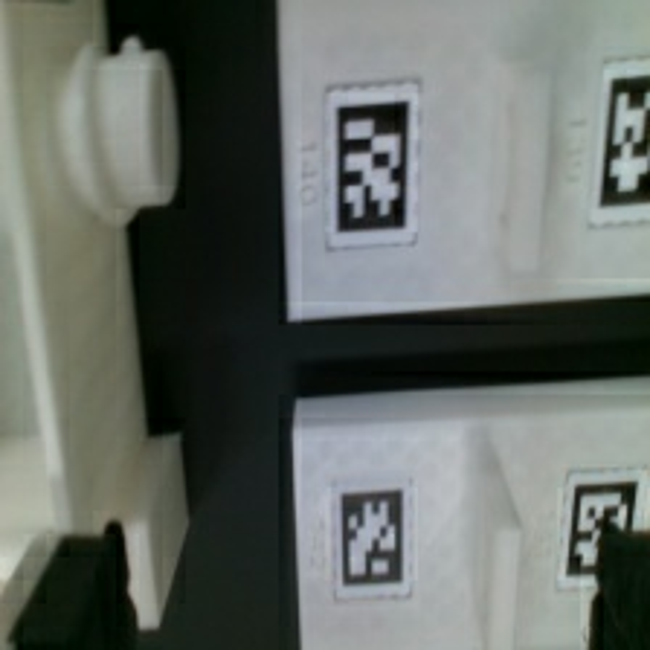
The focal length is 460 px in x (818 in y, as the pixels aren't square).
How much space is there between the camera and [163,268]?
15.1cm

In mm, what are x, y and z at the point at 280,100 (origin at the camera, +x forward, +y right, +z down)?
(140, -15, -38)

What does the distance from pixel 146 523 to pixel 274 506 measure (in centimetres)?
4.7

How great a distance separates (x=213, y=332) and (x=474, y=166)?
0.294ft

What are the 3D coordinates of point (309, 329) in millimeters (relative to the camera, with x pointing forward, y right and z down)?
(154, -7, 2)

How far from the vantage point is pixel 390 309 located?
0.496 feet

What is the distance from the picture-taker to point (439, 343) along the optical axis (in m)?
0.153

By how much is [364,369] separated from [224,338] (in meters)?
0.048

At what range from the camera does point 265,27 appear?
0.448 ft

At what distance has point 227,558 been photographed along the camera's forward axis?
17.2 centimetres

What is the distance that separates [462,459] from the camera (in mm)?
155

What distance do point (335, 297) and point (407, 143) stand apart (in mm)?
36

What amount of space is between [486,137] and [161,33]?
99mm

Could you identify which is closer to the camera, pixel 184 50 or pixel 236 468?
pixel 184 50

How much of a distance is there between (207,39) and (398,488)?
0.102 metres

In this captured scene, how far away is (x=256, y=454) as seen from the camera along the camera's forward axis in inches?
6.44

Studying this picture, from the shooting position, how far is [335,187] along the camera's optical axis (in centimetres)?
14.4

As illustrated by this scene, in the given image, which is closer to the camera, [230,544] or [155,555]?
[155,555]

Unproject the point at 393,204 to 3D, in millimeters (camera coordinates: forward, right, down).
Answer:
(144, 20, -20)

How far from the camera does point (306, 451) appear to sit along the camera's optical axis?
157mm
